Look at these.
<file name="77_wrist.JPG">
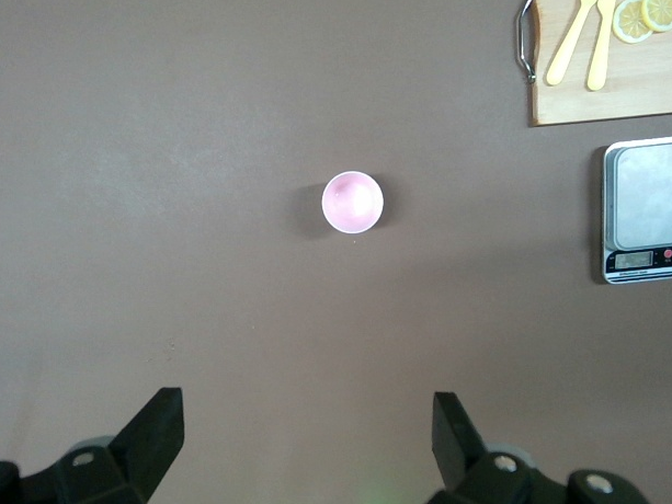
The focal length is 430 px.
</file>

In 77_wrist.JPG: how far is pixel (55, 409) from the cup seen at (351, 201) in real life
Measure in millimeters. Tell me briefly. Best guess: 566 millimeters.
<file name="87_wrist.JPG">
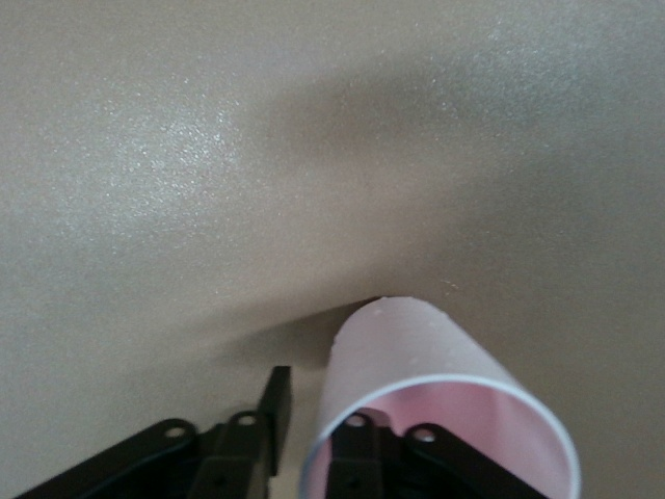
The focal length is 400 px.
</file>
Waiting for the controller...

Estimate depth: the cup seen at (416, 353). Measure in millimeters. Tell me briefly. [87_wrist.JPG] 124 millimeters from the camera.
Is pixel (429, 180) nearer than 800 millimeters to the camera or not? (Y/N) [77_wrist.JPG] Y.
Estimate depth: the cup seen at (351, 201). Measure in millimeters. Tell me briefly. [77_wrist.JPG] About 582 millimeters from the camera.
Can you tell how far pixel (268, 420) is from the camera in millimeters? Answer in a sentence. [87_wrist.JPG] Pixel (268, 420) sits about 130 millimeters away.
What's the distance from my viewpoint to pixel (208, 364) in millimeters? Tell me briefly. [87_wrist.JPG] Approximately 191 millimeters.
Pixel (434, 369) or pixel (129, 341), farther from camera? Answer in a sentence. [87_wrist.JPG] Pixel (129, 341) is further away.
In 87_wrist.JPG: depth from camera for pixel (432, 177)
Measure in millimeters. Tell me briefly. 171 millimeters, roughly.
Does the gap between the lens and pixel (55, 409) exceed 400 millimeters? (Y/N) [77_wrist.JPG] Y.
